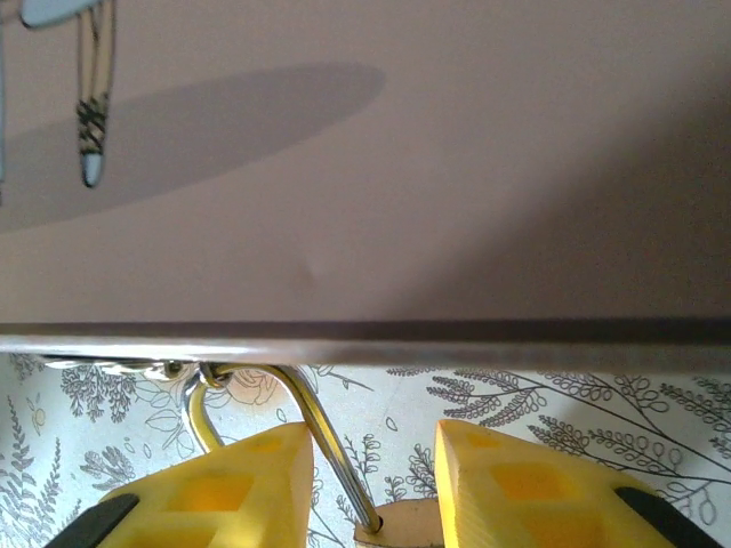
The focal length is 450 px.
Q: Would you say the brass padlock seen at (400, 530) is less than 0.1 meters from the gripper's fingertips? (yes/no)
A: yes
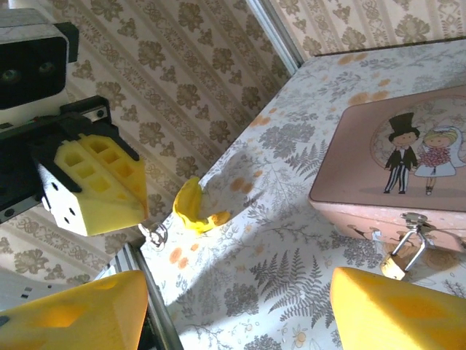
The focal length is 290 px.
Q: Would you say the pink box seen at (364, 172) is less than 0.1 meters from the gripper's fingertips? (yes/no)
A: no
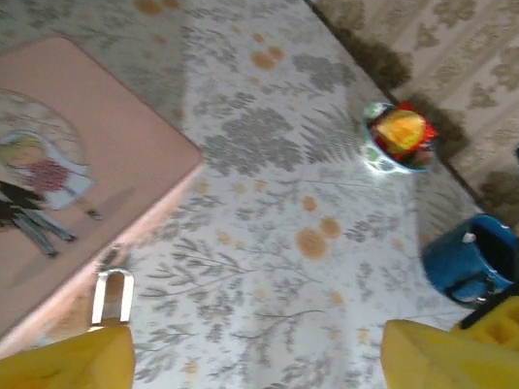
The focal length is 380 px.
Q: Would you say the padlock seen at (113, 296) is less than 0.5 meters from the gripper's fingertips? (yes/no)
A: yes
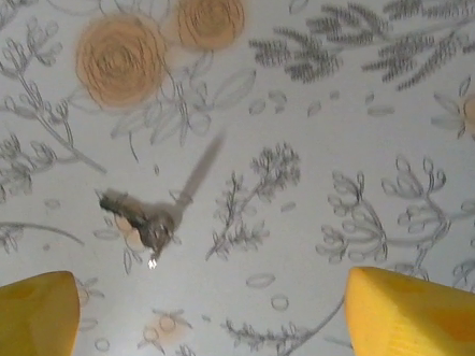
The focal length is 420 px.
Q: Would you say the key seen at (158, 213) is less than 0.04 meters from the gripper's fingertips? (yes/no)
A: no
